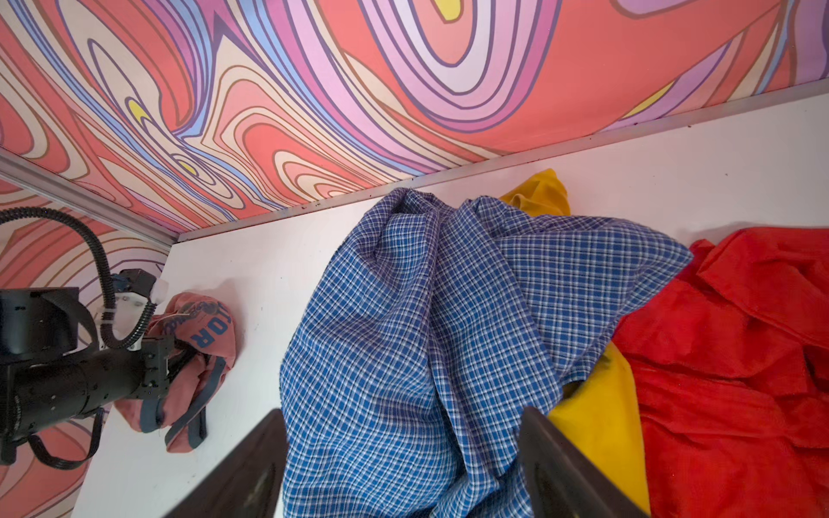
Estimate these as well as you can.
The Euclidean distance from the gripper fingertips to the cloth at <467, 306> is 13.9 centimetres.
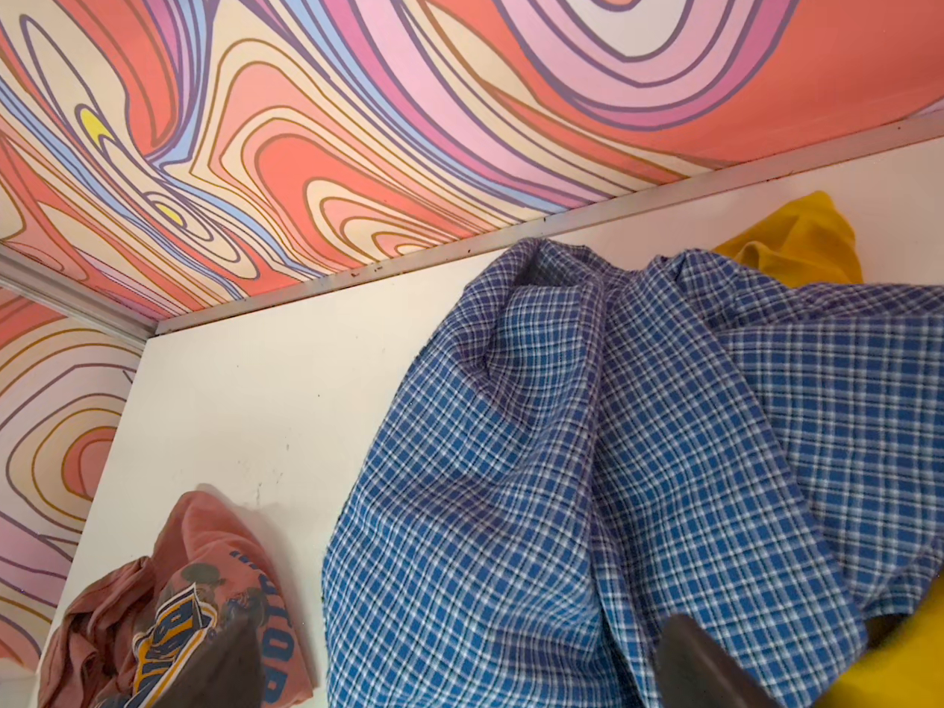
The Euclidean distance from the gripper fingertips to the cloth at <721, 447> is 13.8 centimetres.
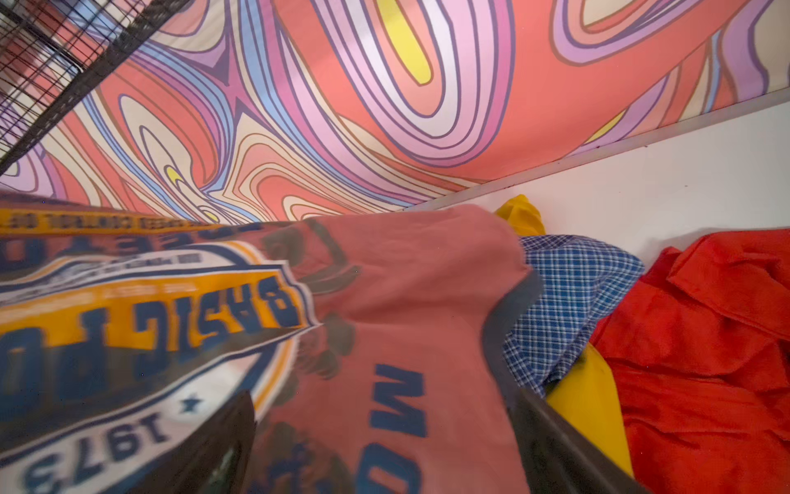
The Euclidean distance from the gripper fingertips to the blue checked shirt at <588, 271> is 18.3 centimetres.
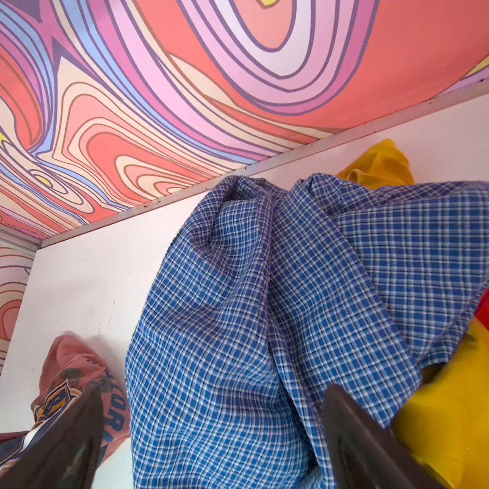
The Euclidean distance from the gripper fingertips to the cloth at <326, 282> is 13.1 centimetres.
